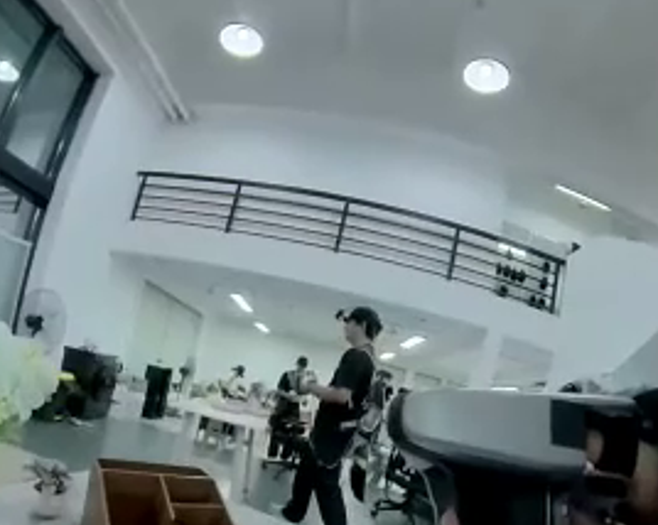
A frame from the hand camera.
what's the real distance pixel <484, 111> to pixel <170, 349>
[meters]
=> 6.49 m
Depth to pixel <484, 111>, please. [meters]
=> 5.18 m
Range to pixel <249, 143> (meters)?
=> 5.72 m
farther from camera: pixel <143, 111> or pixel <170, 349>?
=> pixel <170, 349>
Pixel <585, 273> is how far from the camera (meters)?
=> 4.54 m
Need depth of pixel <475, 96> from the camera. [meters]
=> 5.04 m
